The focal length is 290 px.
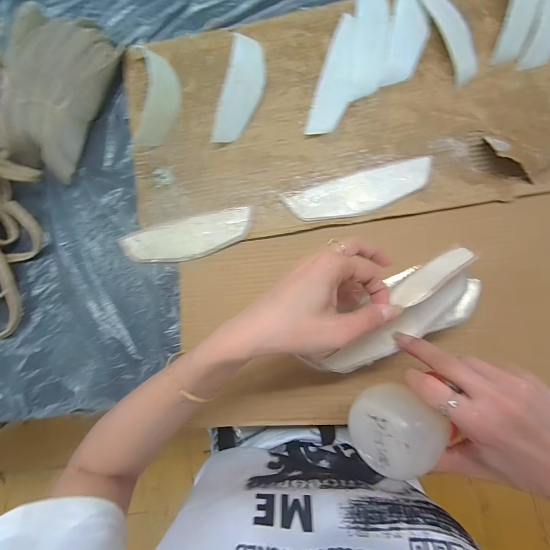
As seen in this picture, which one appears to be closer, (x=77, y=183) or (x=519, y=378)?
(x=519, y=378)

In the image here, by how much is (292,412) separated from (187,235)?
0.828 feet

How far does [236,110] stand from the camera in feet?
1.157

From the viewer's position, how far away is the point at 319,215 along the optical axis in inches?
13.71

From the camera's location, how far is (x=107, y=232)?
0.380 m

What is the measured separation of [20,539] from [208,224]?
299 millimetres

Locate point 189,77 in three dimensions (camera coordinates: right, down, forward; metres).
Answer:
(-0.113, -0.263, 0.381)

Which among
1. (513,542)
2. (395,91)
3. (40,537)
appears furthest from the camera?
(513,542)

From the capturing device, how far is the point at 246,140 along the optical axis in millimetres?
365

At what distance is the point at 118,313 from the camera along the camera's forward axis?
0.369m

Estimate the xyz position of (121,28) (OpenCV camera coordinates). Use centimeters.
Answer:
(-20.8, -33.4, 38.8)

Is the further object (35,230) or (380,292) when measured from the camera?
(35,230)

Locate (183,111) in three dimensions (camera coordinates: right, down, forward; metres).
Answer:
(-0.120, -0.216, 0.378)

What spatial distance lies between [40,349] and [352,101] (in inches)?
19.84

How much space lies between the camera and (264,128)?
364mm

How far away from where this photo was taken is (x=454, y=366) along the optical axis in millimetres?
222

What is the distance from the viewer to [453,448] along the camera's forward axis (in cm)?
23.0

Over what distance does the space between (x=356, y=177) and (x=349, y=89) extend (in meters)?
0.108

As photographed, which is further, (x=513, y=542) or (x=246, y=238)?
(x=513, y=542)

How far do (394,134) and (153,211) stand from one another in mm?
314

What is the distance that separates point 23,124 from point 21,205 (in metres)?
0.099

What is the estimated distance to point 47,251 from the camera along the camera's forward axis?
389mm

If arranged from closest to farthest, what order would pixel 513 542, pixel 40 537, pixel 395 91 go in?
pixel 40 537 → pixel 395 91 → pixel 513 542
